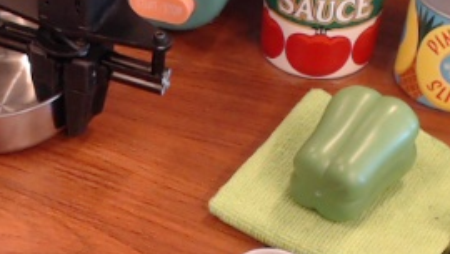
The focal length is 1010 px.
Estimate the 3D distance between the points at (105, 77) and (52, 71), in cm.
2.7
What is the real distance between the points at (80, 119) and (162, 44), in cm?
6.7
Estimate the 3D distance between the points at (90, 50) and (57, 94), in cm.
3.7
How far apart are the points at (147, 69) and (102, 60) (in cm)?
2.2
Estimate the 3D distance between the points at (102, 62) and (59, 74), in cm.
3.1
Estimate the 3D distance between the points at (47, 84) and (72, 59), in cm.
1.8
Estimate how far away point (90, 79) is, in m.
0.50
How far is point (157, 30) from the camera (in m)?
0.48
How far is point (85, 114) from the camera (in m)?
0.52
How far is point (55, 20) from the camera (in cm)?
48.7
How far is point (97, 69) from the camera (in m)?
0.49
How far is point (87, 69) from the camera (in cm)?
49.4
